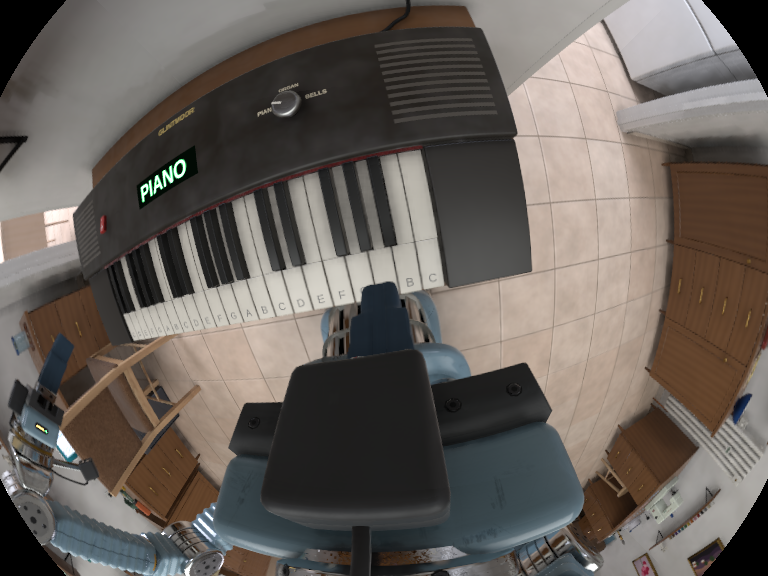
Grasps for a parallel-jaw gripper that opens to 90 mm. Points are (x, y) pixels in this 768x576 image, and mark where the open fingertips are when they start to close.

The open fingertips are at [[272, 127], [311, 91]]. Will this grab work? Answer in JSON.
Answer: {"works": true}

